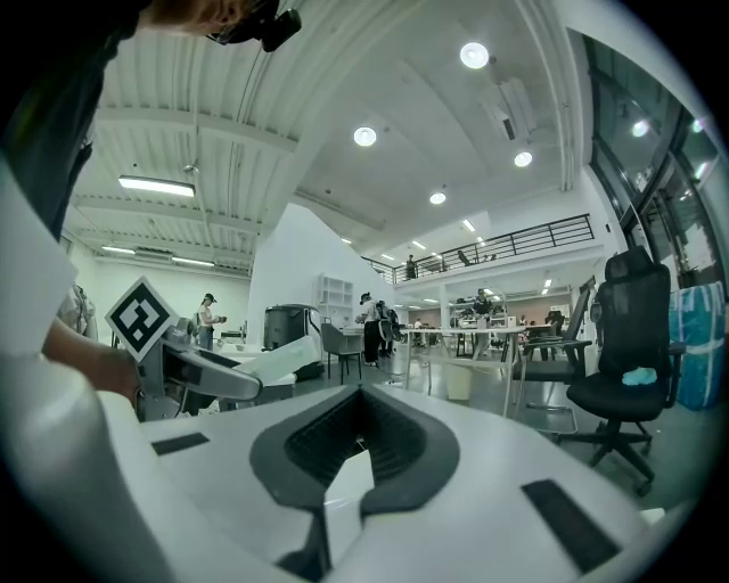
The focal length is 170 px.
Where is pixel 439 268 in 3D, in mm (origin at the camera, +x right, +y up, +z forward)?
(2787, 1145, 6104)

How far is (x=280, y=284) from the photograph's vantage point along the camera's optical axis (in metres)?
2.92

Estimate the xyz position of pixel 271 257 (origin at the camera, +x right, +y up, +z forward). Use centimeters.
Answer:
(-143.5, 63.0, 243.3)

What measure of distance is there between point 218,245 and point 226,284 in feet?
3.17

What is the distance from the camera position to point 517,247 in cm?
401.0

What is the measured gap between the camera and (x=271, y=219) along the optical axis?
2.21 m

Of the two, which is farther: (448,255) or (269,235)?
(448,255)

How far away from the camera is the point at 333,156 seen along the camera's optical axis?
12.677ft

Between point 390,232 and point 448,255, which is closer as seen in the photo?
point 448,255

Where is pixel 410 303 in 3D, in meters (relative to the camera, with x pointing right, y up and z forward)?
(1.844, -0.194, 6.777)

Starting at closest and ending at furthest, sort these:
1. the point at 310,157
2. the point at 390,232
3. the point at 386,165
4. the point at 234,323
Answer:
the point at 310,157 < the point at 234,323 < the point at 386,165 < the point at 390,232

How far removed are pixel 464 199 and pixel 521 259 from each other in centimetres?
272.5

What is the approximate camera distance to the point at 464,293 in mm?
5623

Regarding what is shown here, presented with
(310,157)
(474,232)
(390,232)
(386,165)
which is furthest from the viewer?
(390,232)

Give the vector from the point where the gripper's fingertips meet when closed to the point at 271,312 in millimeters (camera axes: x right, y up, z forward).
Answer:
(-1231, -132, 2020)

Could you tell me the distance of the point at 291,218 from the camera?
3182 mm

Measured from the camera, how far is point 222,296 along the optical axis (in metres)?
3.46

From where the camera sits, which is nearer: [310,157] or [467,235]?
[310,157]

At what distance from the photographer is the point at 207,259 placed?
3.20 meters

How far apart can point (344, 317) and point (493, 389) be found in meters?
3.06

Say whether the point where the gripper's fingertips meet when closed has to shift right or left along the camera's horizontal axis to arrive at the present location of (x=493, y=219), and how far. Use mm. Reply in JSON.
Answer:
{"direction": "right", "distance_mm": 4252}

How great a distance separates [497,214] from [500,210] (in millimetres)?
198

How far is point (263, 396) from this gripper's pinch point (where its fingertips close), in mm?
942

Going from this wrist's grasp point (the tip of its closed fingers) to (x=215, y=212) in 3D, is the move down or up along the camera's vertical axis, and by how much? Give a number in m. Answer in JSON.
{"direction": "up", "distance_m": 1.461}

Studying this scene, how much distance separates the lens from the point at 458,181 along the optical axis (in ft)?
14.64

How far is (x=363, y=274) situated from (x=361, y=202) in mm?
3143

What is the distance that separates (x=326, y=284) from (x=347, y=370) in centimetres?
183.9
